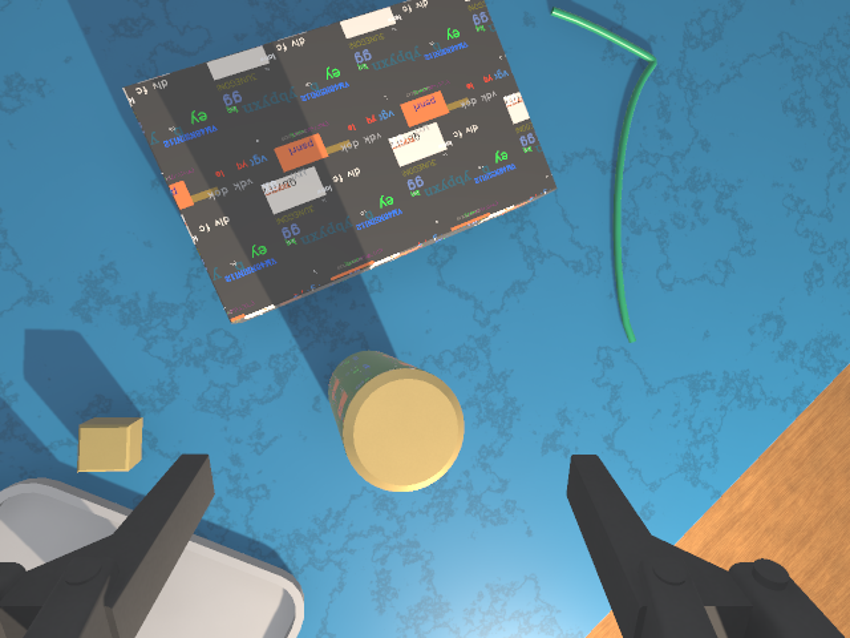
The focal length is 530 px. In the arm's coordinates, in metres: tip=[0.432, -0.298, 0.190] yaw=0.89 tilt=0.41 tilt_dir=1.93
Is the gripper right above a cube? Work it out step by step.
Cube: pixel (109, 444)
Where the gripper would land: (330, 368)
Offset right in the image ≈ -0.123 m
Offset up in the image ≈ -0.038 m
Image right, in the arm's axes = (cos(yaw), sin(yaw)) = (cos(0.89), sin(0.89)) = (0.629, 0.777)
Image up, in the arm's axes = (-sin(yaw), cos(yaw)) = (-0.777, 0.629)
Move = offset right · image right + offset up · image up = -0.123 · (0.629, 0.777) + (-0.038) · (-0.777, 0.629) = (-0.048, -0.119) m
New position = tip + move = (0.432, -0.298) + (-0.048, -0.119) = (0.384, -0.417) m
Length of the move = √((-0.048)² + (-0.119)²) = 0.128 m
Lined up (within 0.02 m)? 0.128 ≥ 0.02, so no
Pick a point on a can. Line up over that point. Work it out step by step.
Can: pixel (395, 420)
Where the gripper would land: (330, 368)
Offset right in the image ≈ 0.020 m
Offset up in the image ≈ -0.010 m
Image right, in the arm's axes = (cos(yaw), sin(yaw)) = (cos(0.89), sin(0.89)) = (0.629, 0.777)
Image up, in the arm's axes = (-sin(yaw), cos(yaw)) = (-0.777, 0.629)
Move = offset right · image right + offset up · image up = 0.020 · (0.629, 0.777) + (-0.010) · (-0.777, 0.629) = (0.020, 0.009) m
New position = tip + move = (0.432, -0.298) + (0.020, 0.009) = (0.452, -0.289) m
Length of the move = √(0.020² + 0.009²) = 0.022 m
Lined up before moving (within 0.02 m)? 0.022 ≥ 0.02, so no
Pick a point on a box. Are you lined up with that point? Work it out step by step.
Box: pixel (341, 148)
Where the gripper would land: (330, 368)
Offset right in the image ≈ 0.003 m
Offset up in the image ≈ 0.128 m
Image right, in the arm's axes = (cos(yaw), sin(yaw)) = (cos(0.89), sin(0.89)) = (0.629, 0.777)
Image up, in the arm's axes = (-sin(yaw), cos(yaw)) = (-0.777, 0.629)
Move = offset right · image right + offset up · image up = 0.003 · (0.629, 0.777) + 0.128 · (-0.777, 0.629) = (-0.098, 0.083) m
New position = tip + move = (0.432, -0.298) + (-0.098, 0.083) = (0.334, -0.215) m
Length of the move = √((-0.098)² + 0.083²) = 0.128 m
Lined up (within 0.02 m)? 0.128 ≥ 0.02, so no
